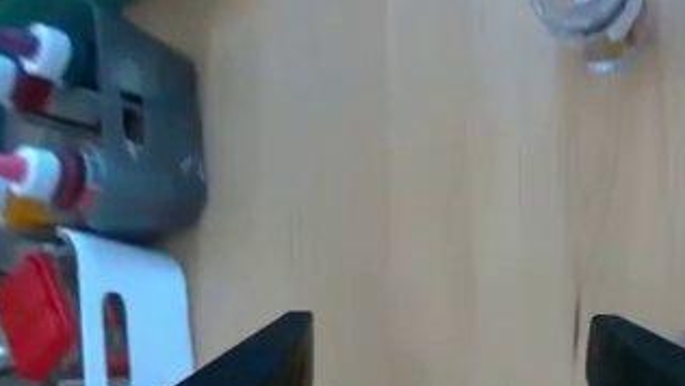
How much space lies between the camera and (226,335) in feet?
1.393

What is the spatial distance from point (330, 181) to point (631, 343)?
0.313 m

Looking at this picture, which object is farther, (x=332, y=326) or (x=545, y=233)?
(x=332, y=326)

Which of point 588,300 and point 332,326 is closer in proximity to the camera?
point 588,300

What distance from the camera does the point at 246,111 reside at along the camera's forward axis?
0.446 meters

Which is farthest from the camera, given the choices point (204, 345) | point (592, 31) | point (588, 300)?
point (204, 345)

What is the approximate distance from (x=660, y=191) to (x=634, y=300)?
0.048m

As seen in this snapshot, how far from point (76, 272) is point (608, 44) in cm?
30.5

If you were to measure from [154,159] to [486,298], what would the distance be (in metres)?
0.216

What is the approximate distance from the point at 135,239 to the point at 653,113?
32.0 centimetres

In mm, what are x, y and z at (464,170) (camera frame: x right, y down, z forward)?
(62, -11, 349)

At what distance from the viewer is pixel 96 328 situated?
15.02 inches

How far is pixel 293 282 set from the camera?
15.78 inches

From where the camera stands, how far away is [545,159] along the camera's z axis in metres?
0.326

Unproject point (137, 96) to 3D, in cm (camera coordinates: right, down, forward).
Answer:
(-12.2, -5.7, 43.2)

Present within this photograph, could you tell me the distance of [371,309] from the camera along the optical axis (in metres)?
0.368

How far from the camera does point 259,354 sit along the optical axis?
88 mm

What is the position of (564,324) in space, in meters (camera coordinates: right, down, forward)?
(0.100, 0.059, 0.307)

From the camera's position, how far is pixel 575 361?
301mm

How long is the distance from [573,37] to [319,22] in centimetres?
17.9

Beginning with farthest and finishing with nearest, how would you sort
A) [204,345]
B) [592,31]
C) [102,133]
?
[204,345]
[102,133]
[592,31]

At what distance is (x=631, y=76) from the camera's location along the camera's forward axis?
1.013 feet

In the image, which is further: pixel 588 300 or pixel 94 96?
pixel 94 96
